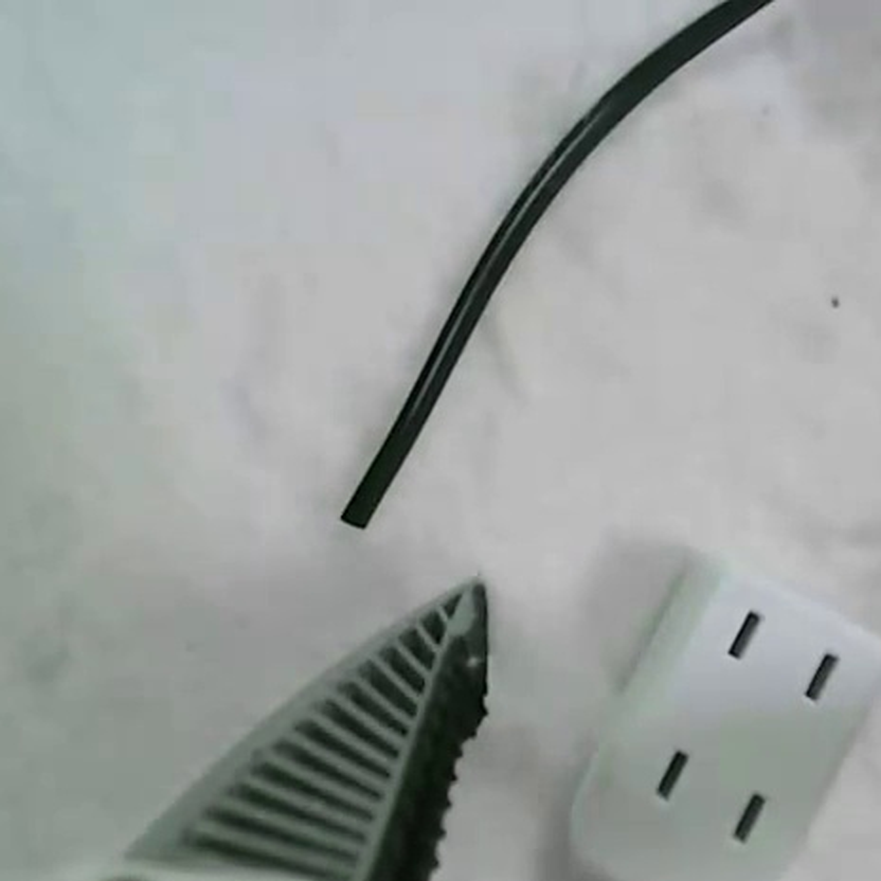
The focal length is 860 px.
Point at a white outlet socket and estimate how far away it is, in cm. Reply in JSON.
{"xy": [751, 692], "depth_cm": 13.1}
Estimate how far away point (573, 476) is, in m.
0.132
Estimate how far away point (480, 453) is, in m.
0.132
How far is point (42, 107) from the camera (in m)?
0.132
